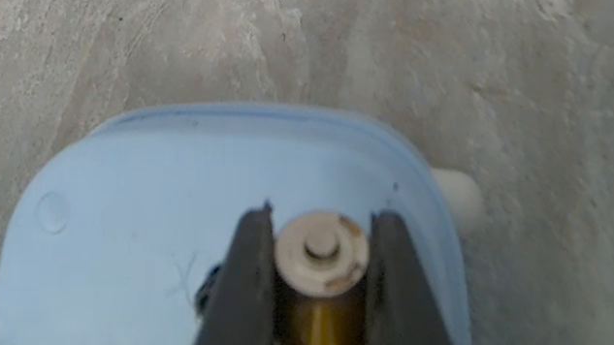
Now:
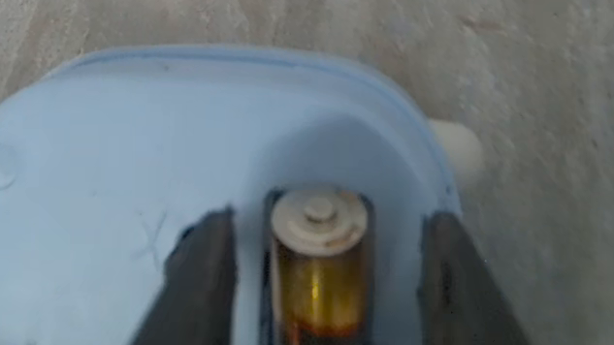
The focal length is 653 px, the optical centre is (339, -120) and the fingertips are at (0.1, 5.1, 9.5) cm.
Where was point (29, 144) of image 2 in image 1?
[78, 194]
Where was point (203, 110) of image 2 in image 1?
[229, 161]
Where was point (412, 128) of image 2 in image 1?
[416, 176]
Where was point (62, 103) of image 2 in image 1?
[106, 156]
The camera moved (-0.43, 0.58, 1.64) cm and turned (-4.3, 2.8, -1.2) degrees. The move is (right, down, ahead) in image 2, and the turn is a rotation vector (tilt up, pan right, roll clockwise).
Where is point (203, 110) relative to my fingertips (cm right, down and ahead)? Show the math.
In image 1: (229, 161)
Lens distortion: small
Without the rotation = (229, 161) rotated by (4.3, -2.8, 1.2) degrees = (194, 104)
Disparity in x = 194 − 203 = -9 px, too small to triangulate
Estimated depth ≈ 10.0 cm
Right of the camera ≈ -2.1 cm
Down from the camera ≈ 3.3 cm
Offset = (right, down, depth) − fingertips = (-2.1, 3.3, 10.0) − (0.1, 5.1, 9.5) = (-2.2, -1.8, 0.5) cm
Would the fingertips close on that exact spot? maybe
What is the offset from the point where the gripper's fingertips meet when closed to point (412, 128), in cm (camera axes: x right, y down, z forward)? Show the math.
In image 1: (416, 176)
Lens distortion: small
Without the rotation = (416, 176) rotated by (4.3, -2.8, 1.2) degrees = (376, 119)
Disparity in x = 376 − 412 = -36 px
Pixels from centre = 376 − 339 = 37 px
Depth = (focal length × move right − pixels from centre × move ahead) / disparity = (653 × (-0.43) − 37 × 1.64) / (-36) = (-280.79 − 60.68) / (-36) = -341.47 / (-36) = 9.5 cm
Right of the camera ≈ 1.1 cm
Down from the camera ≈ 3.4 cm
Offset = (right, down, depth) − fingertips = (1.1, 3.4, 9.5) − (0.1, 5.1, 9.5) = (1.0, -1.7, 0.0) cm
Would the fingertips close on that exact spot? maybe
